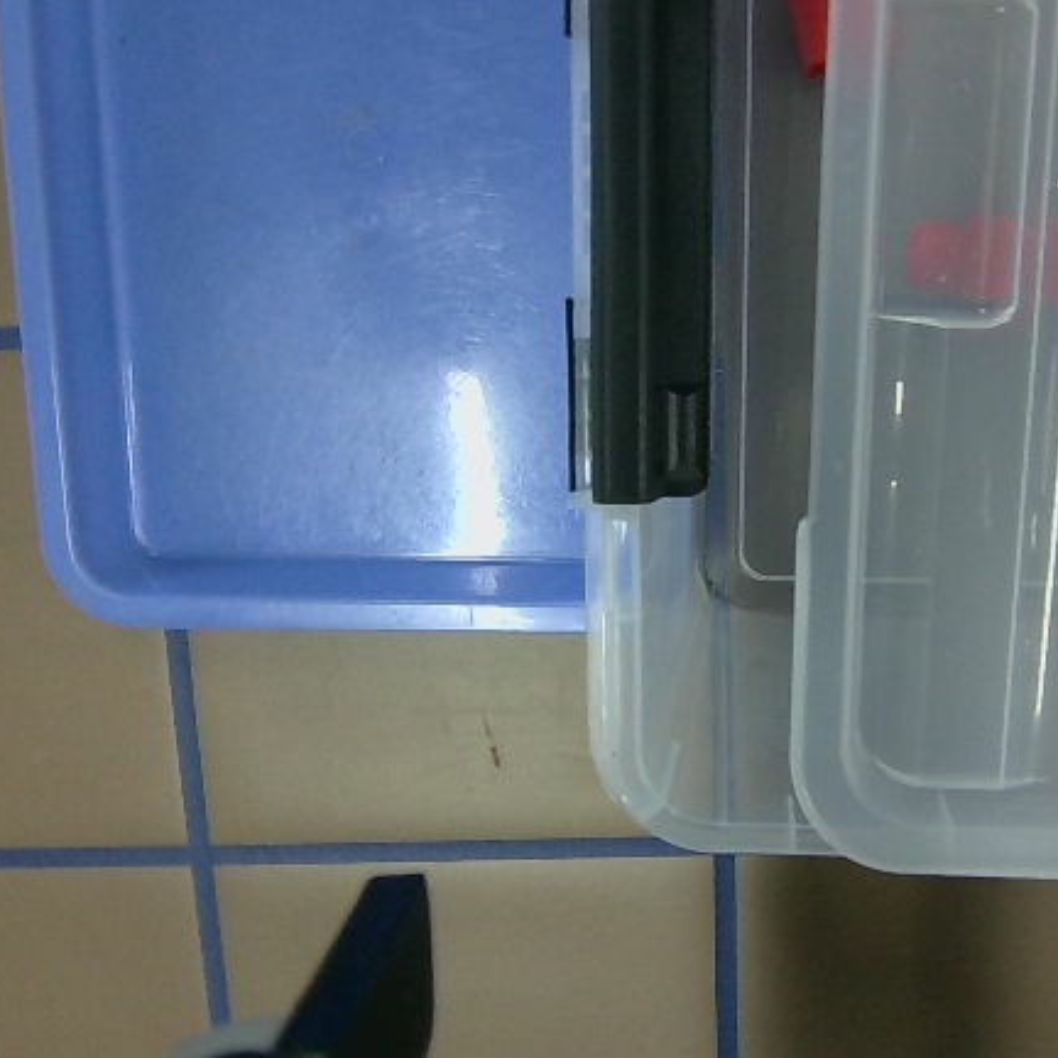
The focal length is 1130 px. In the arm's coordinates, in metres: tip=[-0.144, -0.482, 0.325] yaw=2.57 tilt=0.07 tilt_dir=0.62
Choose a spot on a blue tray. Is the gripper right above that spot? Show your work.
Blue tray: at (285, 96)
Going straight down, the gripper lands at: (745, 481)
Error right in the picture ≈ -0.185 m
Error up in the picture ≈ 0.160 m
Picture right, in the arm's axes = (cos(yaw), sin(yaw)) = (cos(2.57), sin(2.57)) = (-0.841, 0.541)
Picture up, in the arm's axes = (-sin(yaw), cos(yaw)) = (-0.541, -0.841)
Move = error right × picture right + error up × picture up = -0.185 × (-0.841, 0.541) + 0.160 × (-0.541, -0.841) = (0.069, -0.235) m
Goal = tip + move = (-0.144, -0.482) + (0.069, -0.235) = (-0.075, -0.717) m
Distance to move = √(0.069² + (-0.235)²) = 0.245 m
Lined up (within 0.02 m)? 0.245 ≥ 0.02, so no
